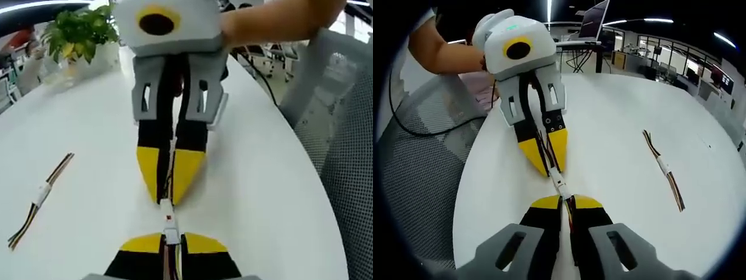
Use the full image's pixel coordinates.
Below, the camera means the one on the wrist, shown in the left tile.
- depth to the surface at <135, 215> (centimetres): 14.2
- more distant: the potted plant near <81, 32> or the white bench near <261, 194>: potted plant
- the white bench near <261, 194> to the surface at <197, 83> dist (centimetres): 11.4
- the surface at <197, 83> camera depth (centimetres): 13.7
- estimated 3D distance, the surface at <281, 47> to the potted plant near <81, 32> (centimetres): 379.1
